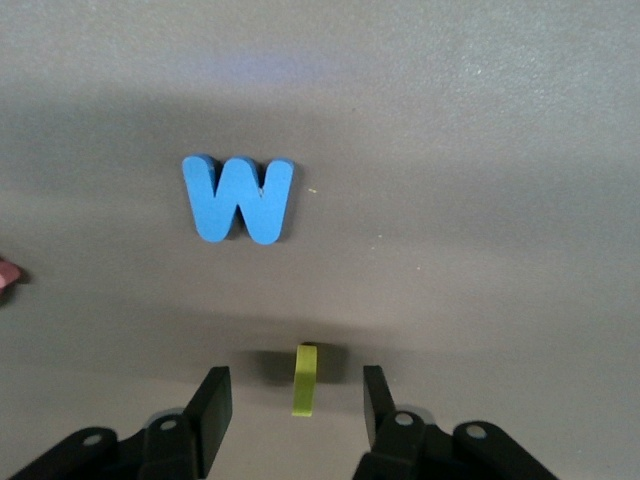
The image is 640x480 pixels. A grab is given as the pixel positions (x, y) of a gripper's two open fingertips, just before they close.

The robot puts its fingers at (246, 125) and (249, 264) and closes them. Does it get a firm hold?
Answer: Yes

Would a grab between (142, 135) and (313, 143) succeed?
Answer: No

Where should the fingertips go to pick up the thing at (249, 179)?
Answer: [[159, 192], [321, 206]]

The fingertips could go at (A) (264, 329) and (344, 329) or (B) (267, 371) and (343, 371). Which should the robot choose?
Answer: B

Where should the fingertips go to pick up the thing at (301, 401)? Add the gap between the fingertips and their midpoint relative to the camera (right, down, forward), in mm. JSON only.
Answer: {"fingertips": [[271, 367], [339, 368]], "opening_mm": 29, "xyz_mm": [-7, 54, 165]}

